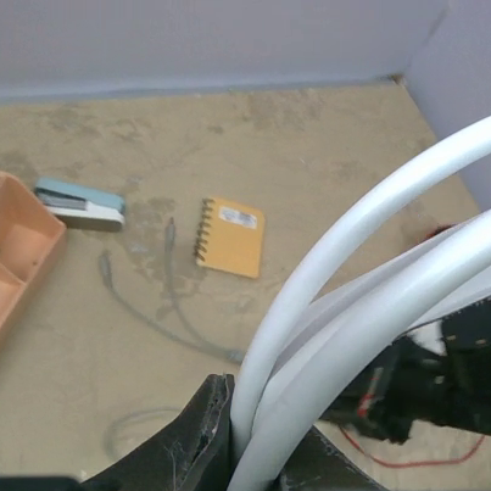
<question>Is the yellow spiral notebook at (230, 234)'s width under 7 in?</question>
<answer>yes</answer>
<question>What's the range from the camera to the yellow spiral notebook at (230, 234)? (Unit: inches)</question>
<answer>26.7 in</answer>
